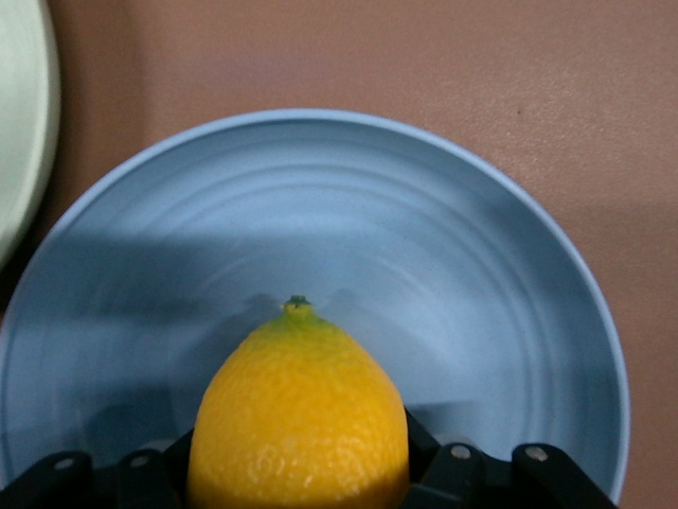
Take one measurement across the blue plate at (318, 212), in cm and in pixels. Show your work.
Real span ≈ 17.6 cm
Edge pixels: (12, 296), (608, 309)
Span in pixels = √((608 − 12)² + (309 − 296)²) = 596 px
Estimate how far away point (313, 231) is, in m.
0.137
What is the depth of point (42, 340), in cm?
12.9
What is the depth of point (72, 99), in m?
0.141
